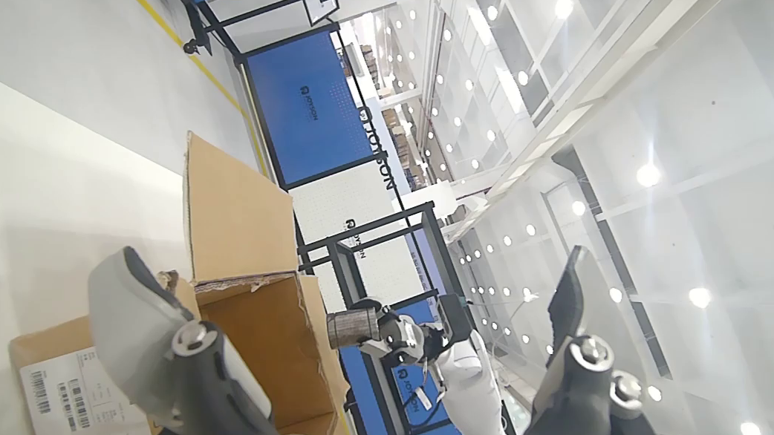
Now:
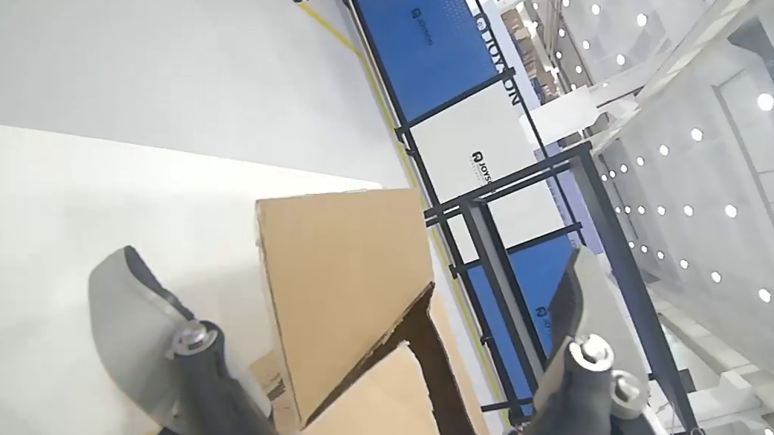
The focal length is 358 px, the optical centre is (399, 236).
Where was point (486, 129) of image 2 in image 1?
[359, 201]
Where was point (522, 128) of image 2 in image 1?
[392, 206]
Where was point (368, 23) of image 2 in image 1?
[256, 88]
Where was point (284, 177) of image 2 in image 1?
[163, 176]
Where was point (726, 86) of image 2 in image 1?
[550, 194]
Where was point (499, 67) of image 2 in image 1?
[375, 152]
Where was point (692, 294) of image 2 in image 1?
[533, 366]
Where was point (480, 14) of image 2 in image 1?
[363, 107]
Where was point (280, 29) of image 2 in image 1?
[167, 72]
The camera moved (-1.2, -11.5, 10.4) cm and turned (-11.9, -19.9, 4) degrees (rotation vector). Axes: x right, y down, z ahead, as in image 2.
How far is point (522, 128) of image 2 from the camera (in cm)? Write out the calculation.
Match in image 1: (392, 206)
Lens distortion: small
Corrected for the turn = (392, 206) rotated by (11.9, 19.9, -4) degrees = (518, 120)
Disparity in y = 120 - 128 = -8 px, too small to triangulate
Depth ≈ 296.2 cm
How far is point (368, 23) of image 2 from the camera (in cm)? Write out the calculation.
Match in image 1: (256, 88)
Lens distortion: small
Corrected for the turn = (256, 88) rotated by (11.9, 19.9, -4) degrees = (367, 15)
Disparity in y = 15 - 23 = -8 px, too small to triangulate
Depth ≈ 343.9 cm
